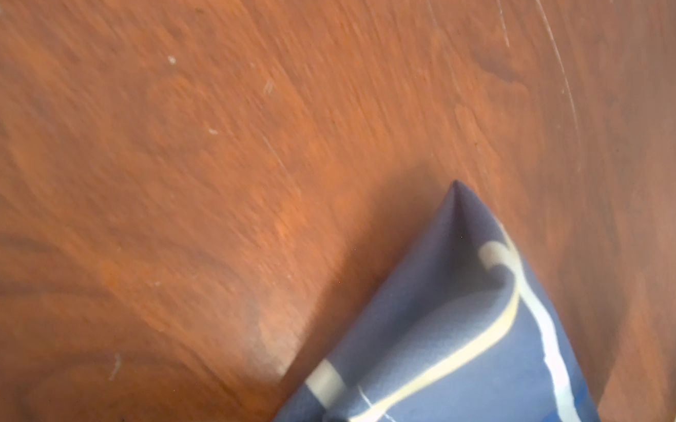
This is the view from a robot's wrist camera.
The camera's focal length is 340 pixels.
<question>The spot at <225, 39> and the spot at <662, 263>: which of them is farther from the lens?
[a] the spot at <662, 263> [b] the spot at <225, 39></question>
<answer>a</answer>
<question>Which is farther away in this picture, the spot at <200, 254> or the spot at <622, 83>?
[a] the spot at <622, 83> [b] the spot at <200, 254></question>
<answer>a</answer>
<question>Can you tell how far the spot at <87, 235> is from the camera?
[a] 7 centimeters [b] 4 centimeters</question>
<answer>a</answer>
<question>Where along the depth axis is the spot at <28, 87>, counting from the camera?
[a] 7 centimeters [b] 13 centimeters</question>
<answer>a</answer>
